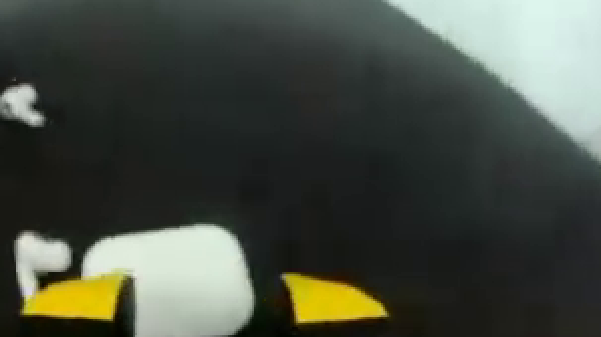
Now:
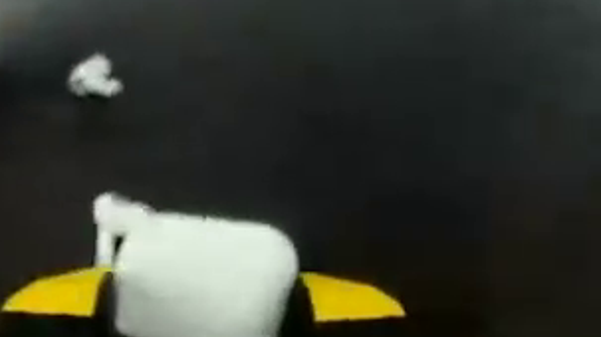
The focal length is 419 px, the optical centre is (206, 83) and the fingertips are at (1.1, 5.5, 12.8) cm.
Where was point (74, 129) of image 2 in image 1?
out of view
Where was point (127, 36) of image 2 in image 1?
[65, 72]
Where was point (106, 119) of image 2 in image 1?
[27, 148]
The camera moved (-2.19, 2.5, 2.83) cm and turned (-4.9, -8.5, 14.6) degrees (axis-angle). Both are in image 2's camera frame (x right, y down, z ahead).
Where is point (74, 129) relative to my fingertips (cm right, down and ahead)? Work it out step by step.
Match in image 1: out of view, so can't triangulate
Depth: about 20.0 cm
Right of the camera: about -6.6 cm
Down from the camera: about 2.3 cm
Offset = (right, down, depth) - fingertips = (-6.6, 2.3, 20.0) - (1.1, 5.5, 12.8) = (-7.7, -3.2, 7.2) cm
Would closing now pinch that exact spot? no
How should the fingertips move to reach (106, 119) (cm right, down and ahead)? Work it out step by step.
Match in image 1: (27, 148)
Lens distortion: too large to triangulate
Depth: about 19.7 cm
Right of the camera = (x - centre x) * depth / focal length = (106 - 206) * 19.7 / 419 = -4.7 cm
Down from the camera = (y - centre y) * depth / focal length = (119 - 83) * 19.7 / 419 = 1.7 cm
Offset = (right, down, depth) - fingertips = (-4.7, 1.7, 19.7) - (1.1, 5.5, 12.8) = (-5.8, -3.8, 6.9) cm
Would closing now pinch that exact spot? no
